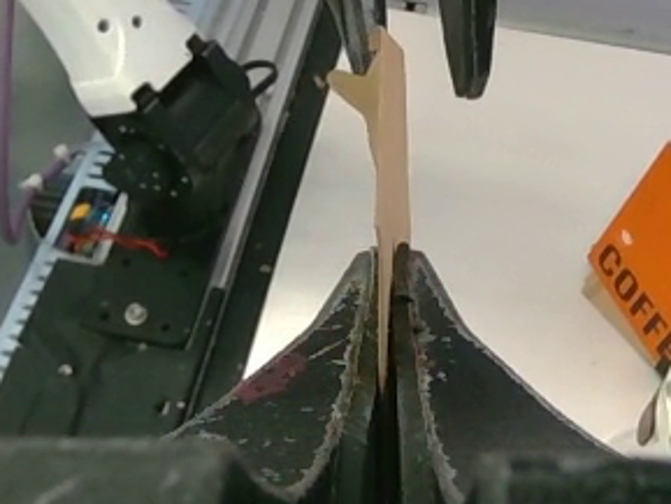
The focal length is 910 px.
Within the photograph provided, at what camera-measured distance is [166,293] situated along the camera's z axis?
610 millimetres

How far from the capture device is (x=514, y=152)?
67.9cm

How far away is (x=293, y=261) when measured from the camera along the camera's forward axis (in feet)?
2.08

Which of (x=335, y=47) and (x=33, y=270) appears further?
(x=335, y=47)

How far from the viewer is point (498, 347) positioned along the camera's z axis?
0.60m

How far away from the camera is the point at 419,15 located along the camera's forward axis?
2.483 ft

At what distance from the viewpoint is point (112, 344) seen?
59.4 cm

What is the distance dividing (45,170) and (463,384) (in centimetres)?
61.9

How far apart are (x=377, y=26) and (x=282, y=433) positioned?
123mm

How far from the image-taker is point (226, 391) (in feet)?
1.92

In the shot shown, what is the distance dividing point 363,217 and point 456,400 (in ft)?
1.85

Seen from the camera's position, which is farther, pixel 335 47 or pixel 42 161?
pixel 335 47

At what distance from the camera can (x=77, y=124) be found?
0.69 meters

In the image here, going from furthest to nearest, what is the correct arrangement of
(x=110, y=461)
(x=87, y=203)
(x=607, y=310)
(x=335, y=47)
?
1. (x=335, y=47)
2. (x=87, y=203)
3. (x=607, y=310)
4. (x=110, y=461)

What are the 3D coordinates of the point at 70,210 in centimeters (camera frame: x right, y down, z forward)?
(-18.2, -3.0, 64.9)

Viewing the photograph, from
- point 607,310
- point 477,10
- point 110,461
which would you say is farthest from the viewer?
point 607,310

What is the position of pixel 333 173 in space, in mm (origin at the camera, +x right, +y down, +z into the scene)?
(-1, -59, 672)

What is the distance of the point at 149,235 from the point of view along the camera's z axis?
0.63 m

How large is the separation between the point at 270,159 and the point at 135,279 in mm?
136

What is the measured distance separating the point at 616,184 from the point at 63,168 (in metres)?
0.40

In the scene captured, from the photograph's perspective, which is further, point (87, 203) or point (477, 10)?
point (87, 203)

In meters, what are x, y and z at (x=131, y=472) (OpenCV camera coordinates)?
(-0.007, 0.008, 0.035)

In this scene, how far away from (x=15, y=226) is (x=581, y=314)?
390 millimetres
